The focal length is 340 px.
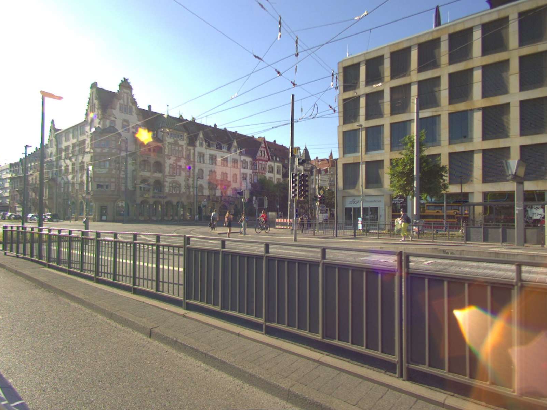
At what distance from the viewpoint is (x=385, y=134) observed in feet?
121

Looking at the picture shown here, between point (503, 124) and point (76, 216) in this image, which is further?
point (76, 216)

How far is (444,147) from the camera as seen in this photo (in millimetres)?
33089

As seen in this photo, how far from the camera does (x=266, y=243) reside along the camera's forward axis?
60.9 feet

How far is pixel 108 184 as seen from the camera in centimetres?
5773

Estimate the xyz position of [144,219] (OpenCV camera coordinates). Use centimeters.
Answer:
(-2453, 273, 6357)

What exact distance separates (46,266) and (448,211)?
109 ft

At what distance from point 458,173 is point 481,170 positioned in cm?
193

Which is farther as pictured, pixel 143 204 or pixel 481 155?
pixel 143 204

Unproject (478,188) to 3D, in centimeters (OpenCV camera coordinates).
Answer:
(1825, -143, 3123)

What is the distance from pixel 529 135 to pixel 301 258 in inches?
1090

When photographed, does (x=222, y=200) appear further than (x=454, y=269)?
Yes

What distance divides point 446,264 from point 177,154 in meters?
62.7

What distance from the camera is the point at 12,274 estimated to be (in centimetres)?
772

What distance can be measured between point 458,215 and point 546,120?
32.2 ft

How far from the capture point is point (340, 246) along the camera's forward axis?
1572 centimetres

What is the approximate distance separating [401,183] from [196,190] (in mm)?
42404

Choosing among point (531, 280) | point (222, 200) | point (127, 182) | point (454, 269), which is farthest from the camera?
point (222, 200)

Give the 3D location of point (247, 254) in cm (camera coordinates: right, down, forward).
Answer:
(-103, 186, 1324)

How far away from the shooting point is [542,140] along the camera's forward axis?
2848 centimetres

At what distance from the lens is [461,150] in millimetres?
32199

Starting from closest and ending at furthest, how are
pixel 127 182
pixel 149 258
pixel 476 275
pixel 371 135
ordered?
1. pixel 476 275
2. pixel 149 258
3. pixel 371 135
4. pixel 127 182

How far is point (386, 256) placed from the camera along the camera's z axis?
43.0ft
